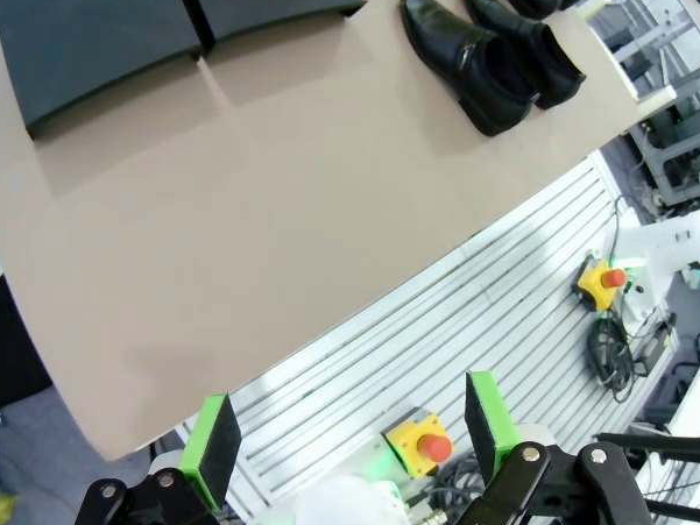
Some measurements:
<question>Tell me the distance between the camera and the point at (579, 33). I need it in cm. Roughly is fine. Tell me briefly.</question>
<answer>I'd estimate 77 cm.</answer>
<question>How much distance lies between the point at (579, 33) and the point at (174, 371), point to point? I need it in cm. Roughly is fine. Tell me briefly.</question>
<answer>About 102 cm.</answer>
<question>I want to know how far the point at (191, 499) is from the camera. I need it in cm. Roughly is fine. Tell me briefly.</question>
<answer>Its depth is about 9 cm.</answer>
